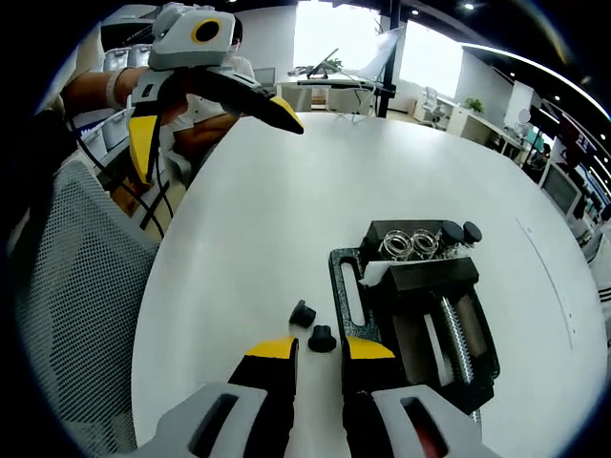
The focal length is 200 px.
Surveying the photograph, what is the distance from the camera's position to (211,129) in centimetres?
68.5

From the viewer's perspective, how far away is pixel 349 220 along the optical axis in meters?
0.200

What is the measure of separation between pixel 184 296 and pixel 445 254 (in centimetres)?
20.5

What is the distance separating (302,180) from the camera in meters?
0.246

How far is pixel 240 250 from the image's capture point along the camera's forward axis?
172 mm

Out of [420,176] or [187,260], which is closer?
[187,260]

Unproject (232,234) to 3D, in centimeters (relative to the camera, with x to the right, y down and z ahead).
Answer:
(-7.9, -0.6, 18.4)

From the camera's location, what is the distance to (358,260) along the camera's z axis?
0.162m

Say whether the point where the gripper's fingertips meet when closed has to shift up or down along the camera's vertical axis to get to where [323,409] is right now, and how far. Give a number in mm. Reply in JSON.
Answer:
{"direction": "down", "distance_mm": 42}

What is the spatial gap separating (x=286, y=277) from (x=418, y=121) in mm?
4358

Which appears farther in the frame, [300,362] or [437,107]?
[437,107]

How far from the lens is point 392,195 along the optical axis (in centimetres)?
23.3

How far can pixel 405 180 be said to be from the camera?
0.849 ft

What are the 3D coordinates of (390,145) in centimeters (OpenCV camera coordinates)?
(15.2, -18.9, 34.9)

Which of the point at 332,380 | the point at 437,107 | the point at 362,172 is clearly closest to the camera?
the point at 332,380

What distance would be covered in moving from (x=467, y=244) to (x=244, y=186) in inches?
9.55

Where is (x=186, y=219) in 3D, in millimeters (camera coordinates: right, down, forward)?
(-145, -24, 197)

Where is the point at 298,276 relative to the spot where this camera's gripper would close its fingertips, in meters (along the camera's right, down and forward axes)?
(-0.017, -0.034, 0.032)

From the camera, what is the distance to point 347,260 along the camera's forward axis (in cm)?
16.6

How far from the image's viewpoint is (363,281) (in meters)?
0.126

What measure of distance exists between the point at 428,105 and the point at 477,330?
4.212m

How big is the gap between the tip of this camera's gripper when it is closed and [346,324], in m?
0.018

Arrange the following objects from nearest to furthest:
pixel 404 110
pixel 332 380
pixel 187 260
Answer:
pixel 332 380
pixel 187 260
pixel 404 110

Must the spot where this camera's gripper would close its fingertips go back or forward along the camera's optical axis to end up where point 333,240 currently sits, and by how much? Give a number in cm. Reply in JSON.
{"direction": "forward", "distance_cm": 5.6}

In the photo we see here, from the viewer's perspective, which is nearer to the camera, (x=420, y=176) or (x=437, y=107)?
(x=420, y=176)

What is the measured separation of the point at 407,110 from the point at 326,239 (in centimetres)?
462.7

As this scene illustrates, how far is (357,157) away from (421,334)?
269 mm
